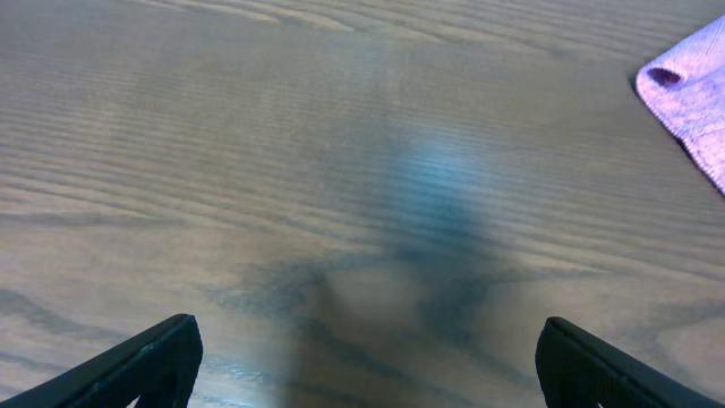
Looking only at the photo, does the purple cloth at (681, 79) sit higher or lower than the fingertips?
higher
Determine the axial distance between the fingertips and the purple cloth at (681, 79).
22.9cm
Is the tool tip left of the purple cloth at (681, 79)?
yes
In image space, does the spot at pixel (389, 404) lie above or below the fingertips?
below
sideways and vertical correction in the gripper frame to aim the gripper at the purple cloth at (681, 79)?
right: 24.8cm, then up: 3.5cm
